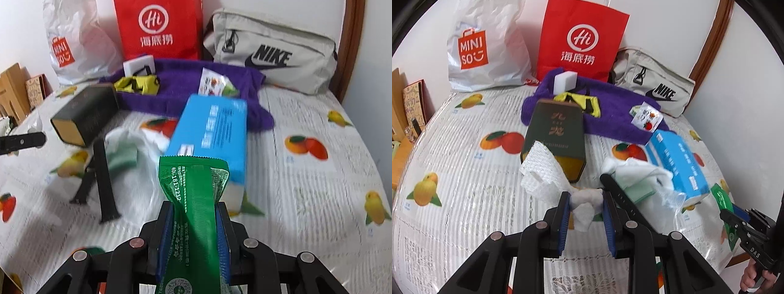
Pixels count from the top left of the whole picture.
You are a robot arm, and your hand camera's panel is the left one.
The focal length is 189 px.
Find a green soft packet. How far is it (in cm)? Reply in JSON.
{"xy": [193, 195], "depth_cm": 12.0}
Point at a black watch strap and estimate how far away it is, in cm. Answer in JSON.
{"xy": [101, 177], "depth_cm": 23.2}
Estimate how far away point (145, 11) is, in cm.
37.6
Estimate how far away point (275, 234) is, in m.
0.185
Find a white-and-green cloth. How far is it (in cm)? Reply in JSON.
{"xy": [129, 150], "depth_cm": 24.7}
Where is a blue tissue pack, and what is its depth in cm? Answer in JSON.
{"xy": [211, 132], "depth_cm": 21.3}
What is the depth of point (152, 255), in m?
0.072
